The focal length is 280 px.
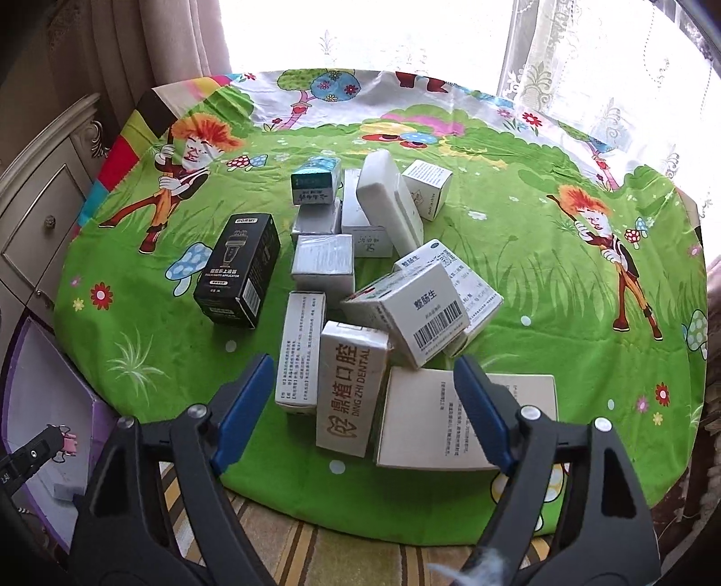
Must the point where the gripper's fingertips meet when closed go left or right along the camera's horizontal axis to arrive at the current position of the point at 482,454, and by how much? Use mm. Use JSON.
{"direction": "right", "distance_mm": 53}

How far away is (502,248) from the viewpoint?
244 millimetres

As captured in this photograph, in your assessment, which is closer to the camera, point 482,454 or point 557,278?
point 482,454

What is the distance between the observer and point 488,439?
7.1cm

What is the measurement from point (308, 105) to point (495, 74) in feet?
1.364

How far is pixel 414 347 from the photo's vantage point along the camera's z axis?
122 millimetres

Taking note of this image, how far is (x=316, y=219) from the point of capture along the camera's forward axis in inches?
7.98

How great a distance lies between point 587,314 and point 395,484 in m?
0.225

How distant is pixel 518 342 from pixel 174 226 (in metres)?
0.364

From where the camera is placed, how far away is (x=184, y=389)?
160 mm

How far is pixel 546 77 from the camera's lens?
13.59 inches

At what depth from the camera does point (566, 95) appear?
0.359m

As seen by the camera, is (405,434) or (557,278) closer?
(405,434)

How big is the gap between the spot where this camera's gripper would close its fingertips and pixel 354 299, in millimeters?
38

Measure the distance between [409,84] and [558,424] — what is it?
1.858ft

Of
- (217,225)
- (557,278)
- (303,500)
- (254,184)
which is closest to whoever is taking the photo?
(303,500)

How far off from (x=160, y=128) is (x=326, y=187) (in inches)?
13.14

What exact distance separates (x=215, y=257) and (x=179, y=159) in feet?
0.886

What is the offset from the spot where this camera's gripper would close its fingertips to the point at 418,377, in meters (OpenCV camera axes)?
(0.024, 0.010, -0.004)

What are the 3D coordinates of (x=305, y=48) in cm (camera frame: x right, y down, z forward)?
(-12.4, -48.5, 42.1)

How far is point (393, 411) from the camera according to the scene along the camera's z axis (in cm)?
11.5

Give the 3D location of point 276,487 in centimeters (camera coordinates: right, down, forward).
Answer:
(-5.4, 12.6, 12.7)

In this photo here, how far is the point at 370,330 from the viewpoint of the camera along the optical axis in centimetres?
12.5

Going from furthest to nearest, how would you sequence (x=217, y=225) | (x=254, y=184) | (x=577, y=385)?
(x=254, y=184) > (x=217, y=225) > (x=577, y=385)

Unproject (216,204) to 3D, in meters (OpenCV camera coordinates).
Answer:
(-0.172, -0.087, 0.279)

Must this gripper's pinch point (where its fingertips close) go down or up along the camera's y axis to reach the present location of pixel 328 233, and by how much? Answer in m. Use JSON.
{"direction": "up", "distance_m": 0.069}
